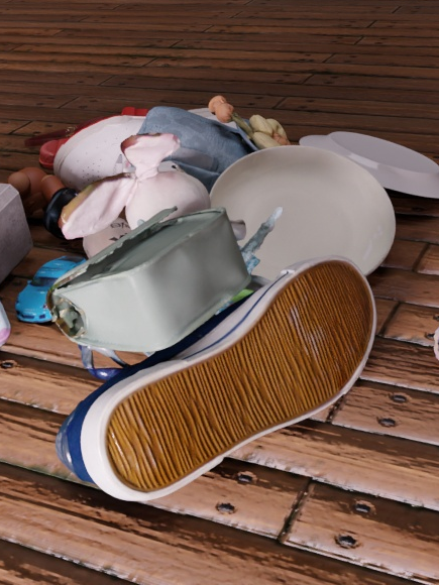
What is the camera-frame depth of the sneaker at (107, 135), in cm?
110.9
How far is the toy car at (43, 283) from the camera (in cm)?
89.0
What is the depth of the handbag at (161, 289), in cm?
67.8
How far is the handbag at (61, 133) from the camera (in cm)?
131.7
